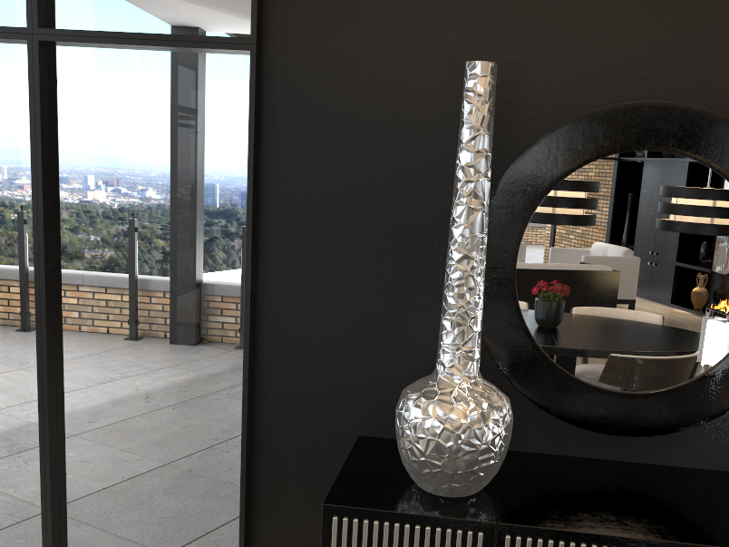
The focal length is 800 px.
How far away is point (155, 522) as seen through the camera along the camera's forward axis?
2.91 metres

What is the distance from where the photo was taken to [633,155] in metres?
2.48

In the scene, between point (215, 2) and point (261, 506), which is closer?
point (215, 2)

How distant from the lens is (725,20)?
2.41 meters

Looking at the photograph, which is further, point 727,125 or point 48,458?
point 48,458

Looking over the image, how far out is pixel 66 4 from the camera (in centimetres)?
272

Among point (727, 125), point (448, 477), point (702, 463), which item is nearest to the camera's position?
point (448, 477)

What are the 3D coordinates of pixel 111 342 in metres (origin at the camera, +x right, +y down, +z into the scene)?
(-0.89, 0.24, 2.84)

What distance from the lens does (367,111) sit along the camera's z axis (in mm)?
2613

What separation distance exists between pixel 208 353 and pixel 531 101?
1.37 m

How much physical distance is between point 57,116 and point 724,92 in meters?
2.15

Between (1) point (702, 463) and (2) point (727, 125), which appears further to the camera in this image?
(1) point (702, 463)

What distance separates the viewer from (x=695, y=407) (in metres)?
2.53

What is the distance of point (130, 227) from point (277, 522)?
45.7 inches

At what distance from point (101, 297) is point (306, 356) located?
751mm

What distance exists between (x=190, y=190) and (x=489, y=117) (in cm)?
108

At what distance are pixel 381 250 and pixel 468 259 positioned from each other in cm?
52

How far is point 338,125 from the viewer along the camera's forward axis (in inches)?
104

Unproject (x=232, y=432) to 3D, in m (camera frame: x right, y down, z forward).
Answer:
(-0.47, 0.56, 2.82)

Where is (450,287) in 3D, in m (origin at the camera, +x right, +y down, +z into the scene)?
(0.24, 0.04, 2.23)

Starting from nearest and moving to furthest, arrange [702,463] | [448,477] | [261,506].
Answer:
[448,477]
[702,463]
[261,506]

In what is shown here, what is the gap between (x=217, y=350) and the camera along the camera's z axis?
2789mm

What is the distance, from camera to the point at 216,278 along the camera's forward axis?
276cm
